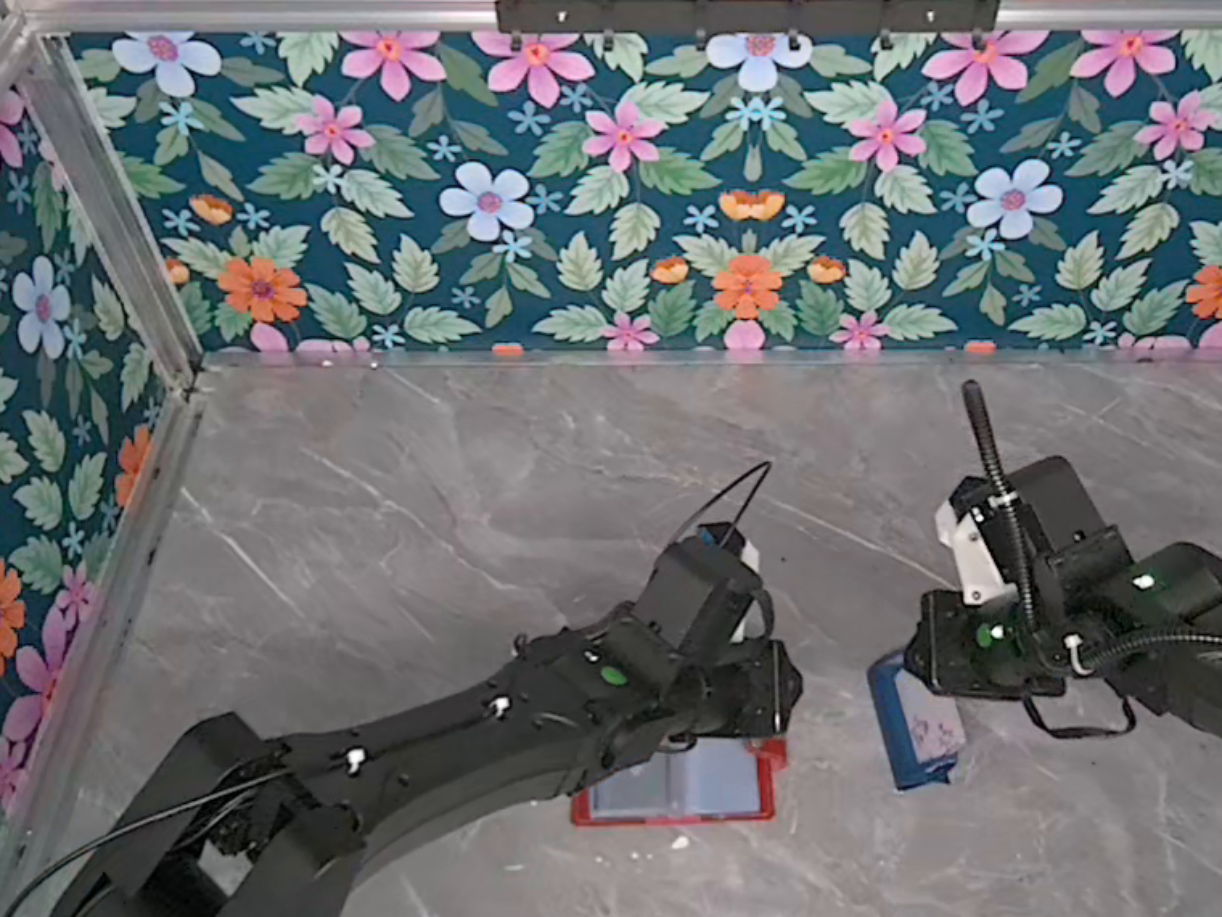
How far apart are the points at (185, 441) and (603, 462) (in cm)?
43.0
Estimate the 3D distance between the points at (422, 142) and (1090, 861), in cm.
83.1
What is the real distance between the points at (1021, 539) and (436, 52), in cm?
64.8
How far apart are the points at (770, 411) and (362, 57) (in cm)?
50.8
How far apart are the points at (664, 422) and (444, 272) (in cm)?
27.1
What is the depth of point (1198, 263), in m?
1.177
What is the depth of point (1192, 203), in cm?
112.4
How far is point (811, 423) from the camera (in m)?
1.189
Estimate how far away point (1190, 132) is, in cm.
106.5
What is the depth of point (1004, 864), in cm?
90.1
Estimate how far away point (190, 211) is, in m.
1.133
